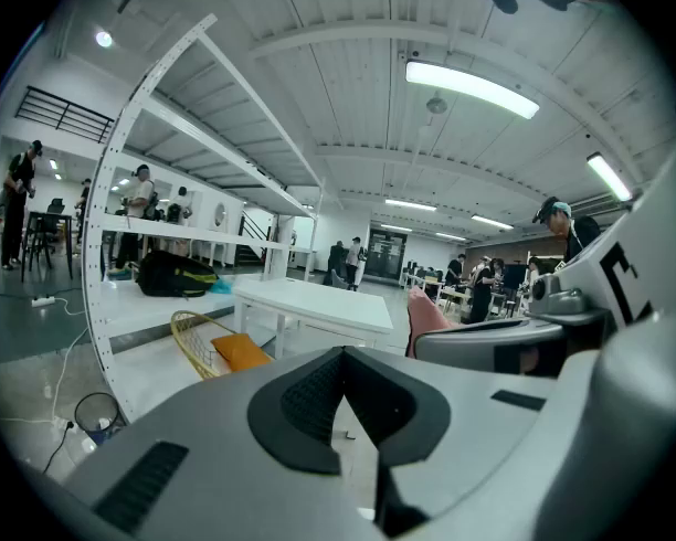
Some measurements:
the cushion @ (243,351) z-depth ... 0.6 m.
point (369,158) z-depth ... 2.4 m.
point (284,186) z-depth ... 2.1 m.
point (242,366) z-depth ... 0.5 m.
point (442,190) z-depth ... 3.1 m.
